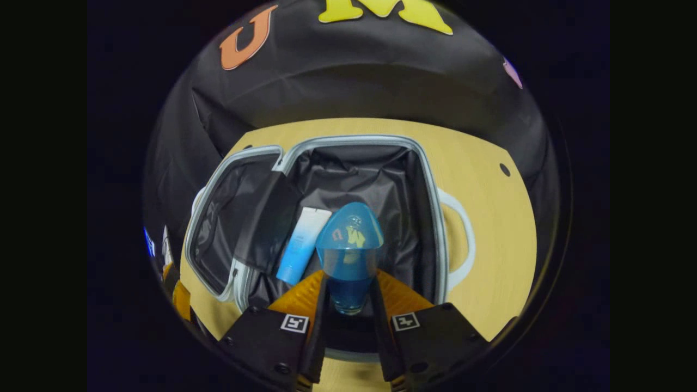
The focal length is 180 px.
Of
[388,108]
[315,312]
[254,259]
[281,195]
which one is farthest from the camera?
[388,108]

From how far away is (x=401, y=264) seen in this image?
23.7cm

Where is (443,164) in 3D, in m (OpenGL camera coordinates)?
(0.247, 0.136, -0.384)

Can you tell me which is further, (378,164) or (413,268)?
(378,164)

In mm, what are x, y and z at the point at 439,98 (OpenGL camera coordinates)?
(314, 426, -413)

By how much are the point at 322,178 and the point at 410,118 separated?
1.503 ft

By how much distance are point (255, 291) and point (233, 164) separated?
1.067 ft

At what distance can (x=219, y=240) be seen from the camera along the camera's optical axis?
27.9cm

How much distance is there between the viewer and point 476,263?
243 mm

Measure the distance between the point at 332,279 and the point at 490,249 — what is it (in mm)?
324

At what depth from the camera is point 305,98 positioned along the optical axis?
19.00 inches

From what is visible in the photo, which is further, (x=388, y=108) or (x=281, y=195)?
(x=388, y=108)

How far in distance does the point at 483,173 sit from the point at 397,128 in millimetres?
299

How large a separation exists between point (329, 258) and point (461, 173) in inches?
16.48

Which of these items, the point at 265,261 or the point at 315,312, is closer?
the point at 315,312

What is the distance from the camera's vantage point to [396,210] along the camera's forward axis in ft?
0.930

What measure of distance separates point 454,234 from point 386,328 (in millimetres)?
283

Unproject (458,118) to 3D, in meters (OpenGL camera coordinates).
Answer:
(0.409, 0.381, -0.460)

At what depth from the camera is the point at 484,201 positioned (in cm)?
31.3

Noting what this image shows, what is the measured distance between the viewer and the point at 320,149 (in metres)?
0.300

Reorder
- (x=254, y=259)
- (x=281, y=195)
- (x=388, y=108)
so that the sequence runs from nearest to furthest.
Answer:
(x=254, y=259) < (x=281, y=195) < (x=388, y=108)

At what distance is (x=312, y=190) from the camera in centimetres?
31.5

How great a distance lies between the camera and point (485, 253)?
251 mm
